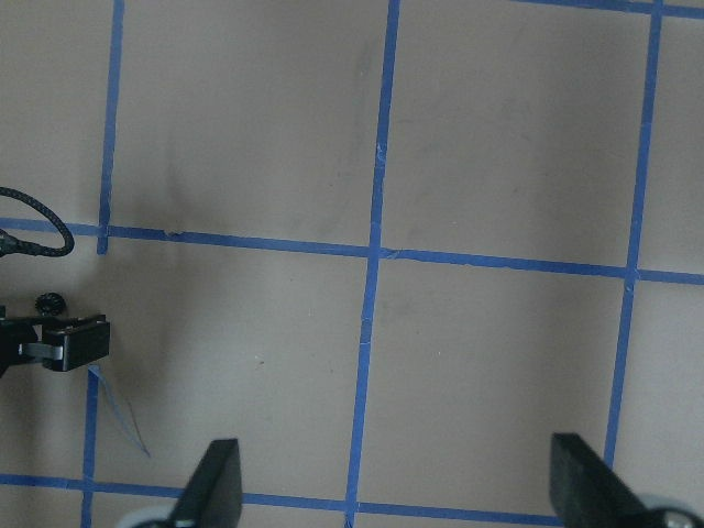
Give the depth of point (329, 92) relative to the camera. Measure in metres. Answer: 0.46m.
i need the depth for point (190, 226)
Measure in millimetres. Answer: 466mm.
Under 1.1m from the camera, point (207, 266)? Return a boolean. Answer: True
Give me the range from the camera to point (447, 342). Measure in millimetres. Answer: 475mm.
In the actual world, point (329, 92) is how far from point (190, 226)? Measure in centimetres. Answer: 17cm.
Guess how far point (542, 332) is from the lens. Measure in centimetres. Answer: 48cm.
